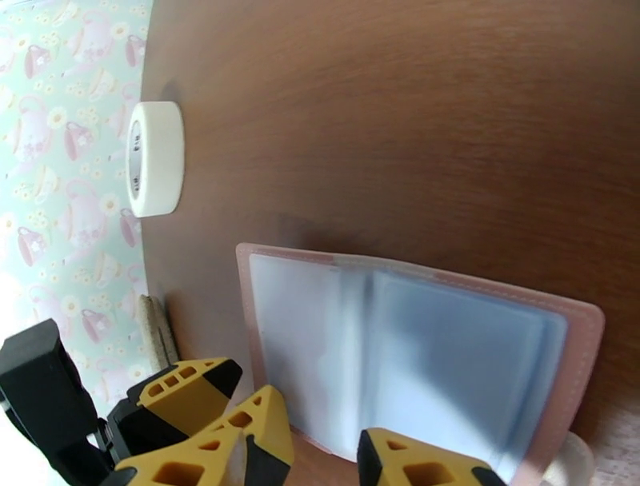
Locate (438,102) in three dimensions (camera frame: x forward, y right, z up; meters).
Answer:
(0.094, 0.040, 0.053)

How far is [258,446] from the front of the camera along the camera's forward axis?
120 mm

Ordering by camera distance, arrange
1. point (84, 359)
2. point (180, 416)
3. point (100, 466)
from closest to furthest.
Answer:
point (100, 466) < point (180, 416) < point (84, 359)

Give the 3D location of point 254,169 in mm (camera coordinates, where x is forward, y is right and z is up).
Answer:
(184, -34, 54)

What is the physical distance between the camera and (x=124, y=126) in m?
0.448

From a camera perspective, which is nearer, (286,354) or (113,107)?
(286,354)

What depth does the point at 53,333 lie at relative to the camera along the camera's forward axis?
98mm

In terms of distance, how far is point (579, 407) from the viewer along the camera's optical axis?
2.76 inches

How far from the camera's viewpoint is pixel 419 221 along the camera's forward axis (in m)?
0.110

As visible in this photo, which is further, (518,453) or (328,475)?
(328,475)

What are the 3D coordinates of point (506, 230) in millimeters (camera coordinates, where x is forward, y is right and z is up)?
(86, 56, 10)

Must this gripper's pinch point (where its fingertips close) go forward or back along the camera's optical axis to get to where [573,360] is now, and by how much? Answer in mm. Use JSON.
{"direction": "back", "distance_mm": 18}

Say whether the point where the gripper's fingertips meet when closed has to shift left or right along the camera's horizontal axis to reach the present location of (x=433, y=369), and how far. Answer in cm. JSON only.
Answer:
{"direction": "right", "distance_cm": 3.8}

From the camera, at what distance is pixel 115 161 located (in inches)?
17.92

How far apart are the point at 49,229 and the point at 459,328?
0.567 meters

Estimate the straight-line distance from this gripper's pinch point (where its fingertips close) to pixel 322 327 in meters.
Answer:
0.052

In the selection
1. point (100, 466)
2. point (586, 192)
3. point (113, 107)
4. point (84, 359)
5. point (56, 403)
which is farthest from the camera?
point (84, 359)

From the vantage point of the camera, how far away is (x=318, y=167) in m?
0.144

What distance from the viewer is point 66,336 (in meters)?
0.451

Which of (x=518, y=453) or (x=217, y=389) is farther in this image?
(x=217, y=389)

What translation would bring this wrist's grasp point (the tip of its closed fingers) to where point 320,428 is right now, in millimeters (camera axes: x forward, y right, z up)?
(63, 1, -31)

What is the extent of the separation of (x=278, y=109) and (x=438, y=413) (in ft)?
0.506

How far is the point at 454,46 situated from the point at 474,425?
126 millimetres

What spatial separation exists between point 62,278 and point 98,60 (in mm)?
370

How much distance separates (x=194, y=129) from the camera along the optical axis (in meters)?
0.245

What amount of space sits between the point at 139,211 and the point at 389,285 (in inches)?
10.39

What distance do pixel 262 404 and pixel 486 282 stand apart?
0.344 feet
